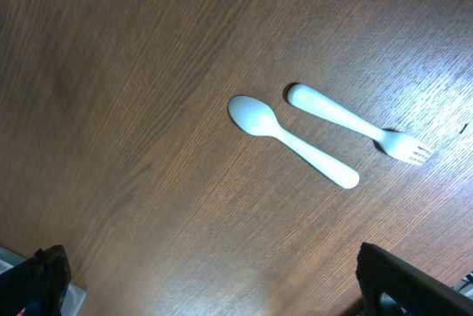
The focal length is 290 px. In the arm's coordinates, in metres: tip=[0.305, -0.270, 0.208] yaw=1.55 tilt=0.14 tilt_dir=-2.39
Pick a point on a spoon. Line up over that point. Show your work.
Spoon: at (252, 114)
Where the gripper would land: (227, 124)
Gap right in the image ~ 0.026 m
Gap up in the image ~ 0.013 m
Image right, in the arm's axes = (cos(yaw), sin(yaw)) = (cos(1.55), sin(1.55)) = (0.021, 1.000)
Image up, in the arm's axes = (-sin(yaw), cos(yaw)) = (-1.000, 0.021)
Move = gap right * image right + gap up * image up = 0.026 * (0.021, 1.000) + 0.013 * (-1.000, 0.021) = (-0.012, 0.026) m
Goal = tip + move = (0.305, -0.270) + (-0.012, 0.026) = (0.293, -0.244) m
Distance to move = sqrt((-0.012)**2 + 0.026**2) = 0.029 m
Lined up before moving (within 0.02 m)? 0.029 >= 0.02, so no
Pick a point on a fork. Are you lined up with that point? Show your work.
Fork: at (404, 147)
Where the gripper would land: (227, 124)
Gap right in the image ~ 0.175 m
Gap up in the image ~ -0.017 m
Image right, in the arm's axes = (cos(yaw), sin(yaw)) = (cos(1.55), sin(1.55)) = (0.021, 1.000)
Image up, in the arm's axes = (-sin(yaw), cos(yaw)) = (-1.000, 0.021)
Move = gap right * image right + gap up * image up = 0.175 * (0.021, 1.000) + (-0.017) * (-1.000, 0.021) = (0.021, 0.175) m
Goal = tip + move = (0.305, -0.270) + (0.021, 0.175) = (0.326, -0.095) m
Distance to move = sqrt(0.021**2 + 0.175**2) = 0.176 m
Lined up (within 0.02 m)? 0.176 >= 0.02, so no
